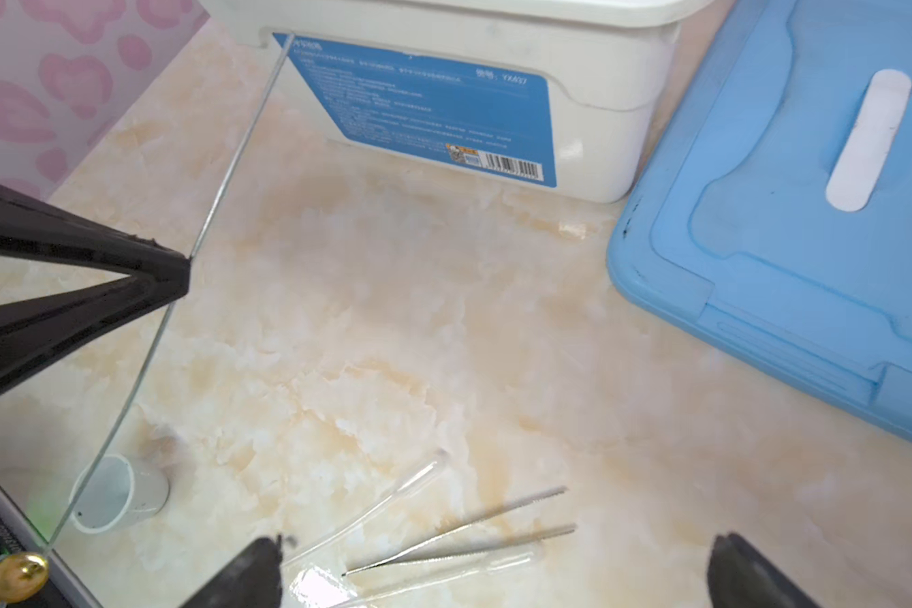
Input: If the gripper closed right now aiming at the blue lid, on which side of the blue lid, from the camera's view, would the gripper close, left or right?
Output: Left
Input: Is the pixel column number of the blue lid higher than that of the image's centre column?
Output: Yes
